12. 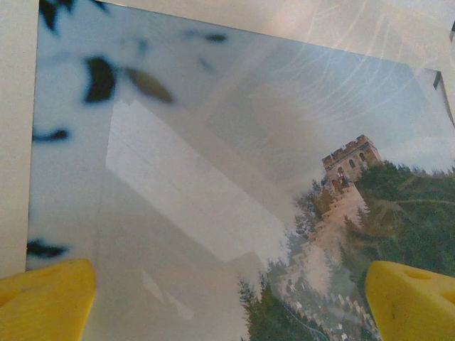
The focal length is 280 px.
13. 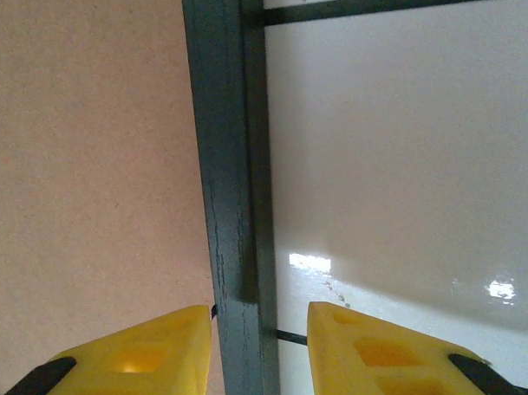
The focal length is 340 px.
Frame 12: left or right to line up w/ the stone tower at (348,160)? Right
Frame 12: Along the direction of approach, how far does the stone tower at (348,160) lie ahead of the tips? 2.9 inches
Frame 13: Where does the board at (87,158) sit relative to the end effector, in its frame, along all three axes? Left: 2.5 inches, then up: 1.1 inches, then forward: 2.0 inches
